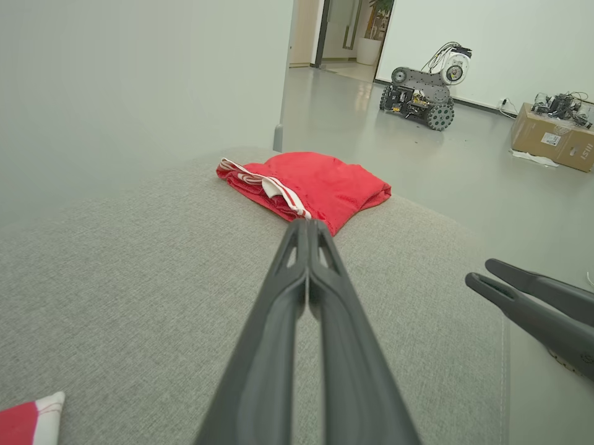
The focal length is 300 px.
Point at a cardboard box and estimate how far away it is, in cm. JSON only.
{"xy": [546, 136], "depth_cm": 190.5}
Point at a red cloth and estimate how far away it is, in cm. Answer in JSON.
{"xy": [304, 184], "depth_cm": 38.4}
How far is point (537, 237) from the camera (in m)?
1.181
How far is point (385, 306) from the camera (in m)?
0.278
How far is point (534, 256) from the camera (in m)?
1.071
